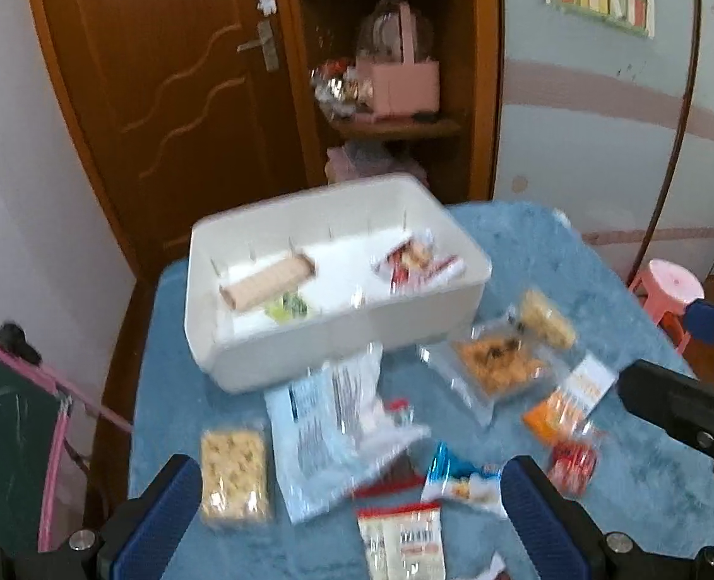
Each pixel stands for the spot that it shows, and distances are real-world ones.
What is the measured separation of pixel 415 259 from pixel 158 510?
15.77 inches

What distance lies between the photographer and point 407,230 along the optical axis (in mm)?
588

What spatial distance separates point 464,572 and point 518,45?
949mm

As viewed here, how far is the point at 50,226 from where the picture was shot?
0.97 meters

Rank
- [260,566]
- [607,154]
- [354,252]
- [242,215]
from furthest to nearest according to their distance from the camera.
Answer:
[607,154]
[354,252]
[242,215]
[260,566]

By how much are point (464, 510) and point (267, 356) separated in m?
0.23

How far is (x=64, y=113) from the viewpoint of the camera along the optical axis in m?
1.03

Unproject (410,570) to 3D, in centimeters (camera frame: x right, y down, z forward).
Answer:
(4.3, 20.9, 23.6)

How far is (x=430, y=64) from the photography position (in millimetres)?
851

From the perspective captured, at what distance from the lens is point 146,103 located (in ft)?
3.78

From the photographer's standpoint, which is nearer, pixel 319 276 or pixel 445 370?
pixel 445 370

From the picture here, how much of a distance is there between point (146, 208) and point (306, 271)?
1245 mm

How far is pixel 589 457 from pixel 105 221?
5.573 feet

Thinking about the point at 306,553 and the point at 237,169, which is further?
the point at 237,169

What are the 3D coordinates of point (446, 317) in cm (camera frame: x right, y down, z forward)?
(9.3, 2.8, 39.8)

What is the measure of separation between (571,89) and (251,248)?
85.8cm

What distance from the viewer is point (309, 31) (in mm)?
1113

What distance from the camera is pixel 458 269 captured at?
0.43 m

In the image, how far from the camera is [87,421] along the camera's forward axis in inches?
38.44

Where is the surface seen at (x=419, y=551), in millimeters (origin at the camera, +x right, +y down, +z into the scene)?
(51, 199, 248)

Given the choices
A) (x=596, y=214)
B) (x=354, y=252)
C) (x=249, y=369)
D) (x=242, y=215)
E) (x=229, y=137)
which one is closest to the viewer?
(x=249, y=369)

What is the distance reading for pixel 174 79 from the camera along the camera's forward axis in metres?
1.13

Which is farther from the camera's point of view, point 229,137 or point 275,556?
point 229,137
